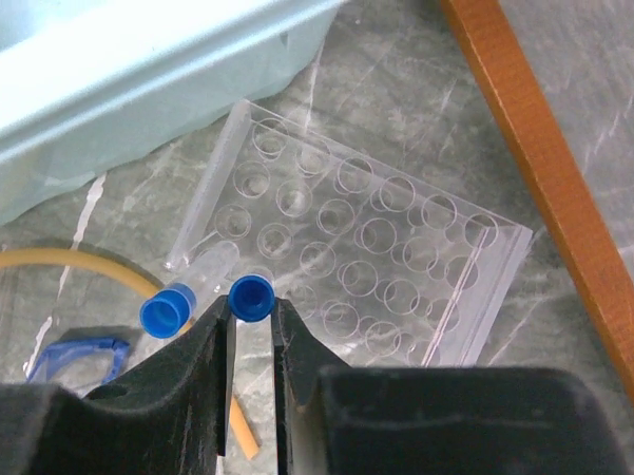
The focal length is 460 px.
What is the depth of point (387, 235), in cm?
22.0
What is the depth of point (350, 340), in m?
0.221
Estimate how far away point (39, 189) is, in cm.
19.4
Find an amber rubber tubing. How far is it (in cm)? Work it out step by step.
Pixel: (479, 25)
Endpoints: (563, 259), (609, 236)
Size in the image = sqrt((609 - 563)^2 + (259 - 236)^2) = 51 px
True size: about 2.2 cm
Depth = focal length * true size / size in the image = 460 * 2.2 / 51 = 19.8 cm
